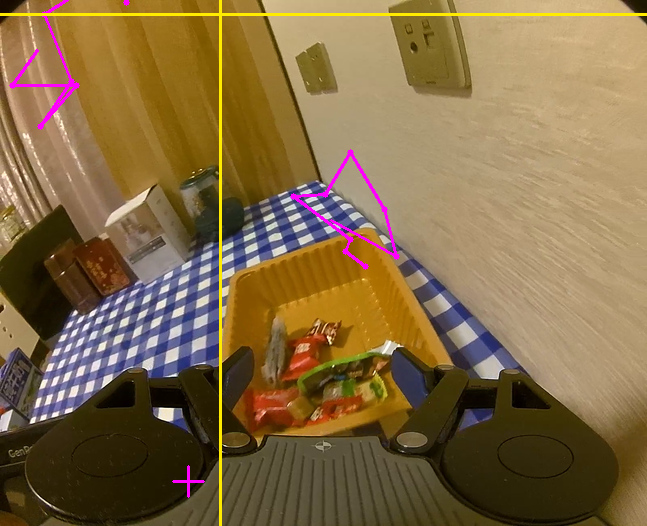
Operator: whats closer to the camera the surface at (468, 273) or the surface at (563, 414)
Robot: The surface at (563, 414)
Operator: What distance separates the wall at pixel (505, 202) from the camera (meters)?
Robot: Around 0.204 metres
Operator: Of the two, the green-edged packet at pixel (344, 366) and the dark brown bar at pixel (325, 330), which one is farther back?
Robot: The dark brown bar
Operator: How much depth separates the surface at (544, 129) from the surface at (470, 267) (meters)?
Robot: Around 0.164 metres
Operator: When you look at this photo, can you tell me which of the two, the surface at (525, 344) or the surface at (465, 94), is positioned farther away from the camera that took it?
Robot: The surface at (525, 344)
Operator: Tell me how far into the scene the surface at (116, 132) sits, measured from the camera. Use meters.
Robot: Around 0.555 metres
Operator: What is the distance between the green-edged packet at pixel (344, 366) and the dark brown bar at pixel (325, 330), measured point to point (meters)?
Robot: Around 0.070 metres
